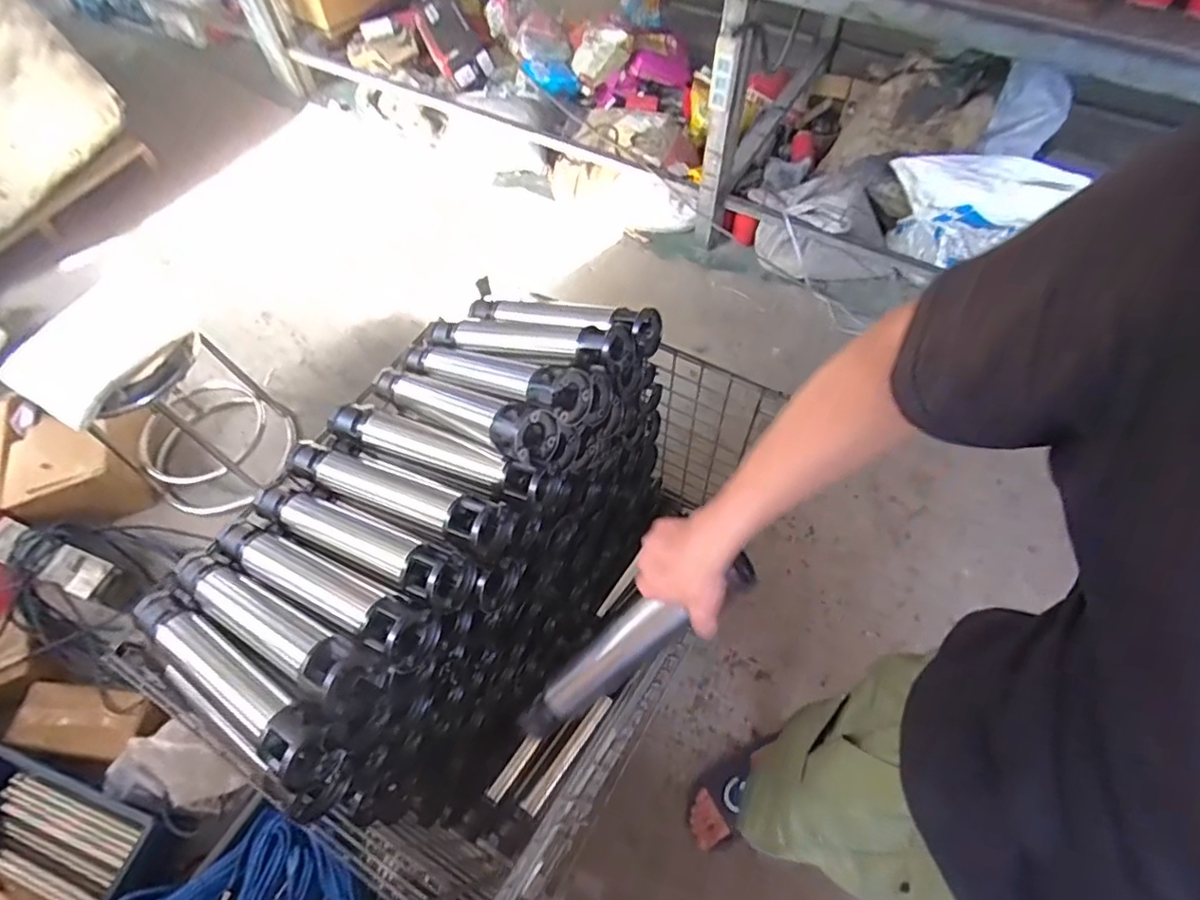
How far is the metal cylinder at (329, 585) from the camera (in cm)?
77.3
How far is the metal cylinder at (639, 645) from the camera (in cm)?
70.0
